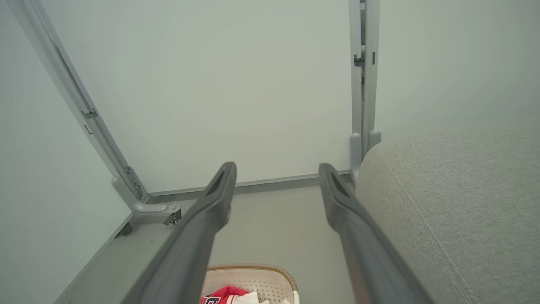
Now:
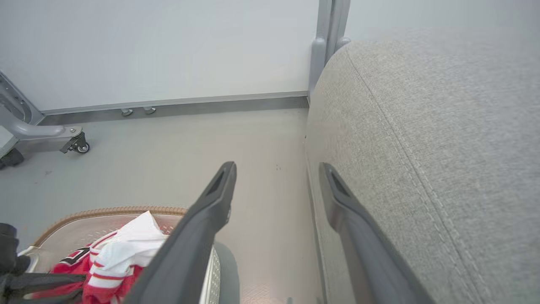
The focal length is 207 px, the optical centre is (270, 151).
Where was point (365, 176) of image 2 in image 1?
[401, 233]
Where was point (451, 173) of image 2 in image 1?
[445, 227]
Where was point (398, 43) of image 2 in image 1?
[410, 147]
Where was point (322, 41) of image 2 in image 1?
[357, 134]
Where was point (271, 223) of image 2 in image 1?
[335, 287]
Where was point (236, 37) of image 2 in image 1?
[293, 137]
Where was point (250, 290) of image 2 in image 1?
out of view
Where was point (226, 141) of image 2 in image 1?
[287, 214]
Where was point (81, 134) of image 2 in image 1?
[179, 211]
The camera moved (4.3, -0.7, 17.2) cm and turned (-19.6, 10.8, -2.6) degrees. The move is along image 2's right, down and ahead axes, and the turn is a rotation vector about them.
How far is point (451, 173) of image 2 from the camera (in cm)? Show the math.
Same point in image 1: (445, 227)
Lens distortion: small
Without the rotation = (445, 227) rotated by (19.6, -10.8, 2.6) degrees = (377, 154)
Parallax in x = 377 − 451 = -74 px
Pixels from centre = 377 − 270 = 107 px
Depth = (focal length × move right − pixels from centre × move ahead) / parallax = (207 × 4.3 − 107 × 17.2) / (-74) = (890.1 − 1840.4) / (-74) = -950.3 / (-74) = 12.8 cm
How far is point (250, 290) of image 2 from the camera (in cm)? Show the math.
Same point in image 1: out of view, so can't triangulate
Estimated depth ≈ 36.8 cm
